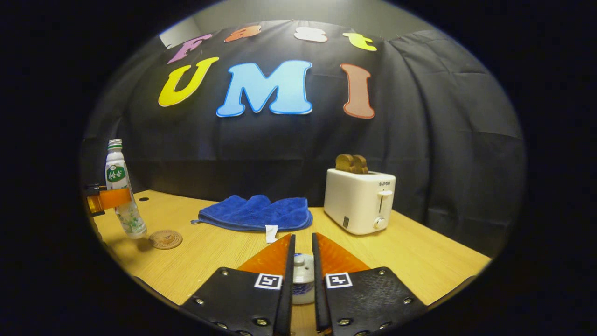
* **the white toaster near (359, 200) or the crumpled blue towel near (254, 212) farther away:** crumpled blue towel
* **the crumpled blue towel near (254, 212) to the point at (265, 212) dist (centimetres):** 3
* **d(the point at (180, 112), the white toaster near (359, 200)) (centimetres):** 76
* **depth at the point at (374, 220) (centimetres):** 30
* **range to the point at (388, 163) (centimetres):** 54
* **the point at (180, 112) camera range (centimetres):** 44
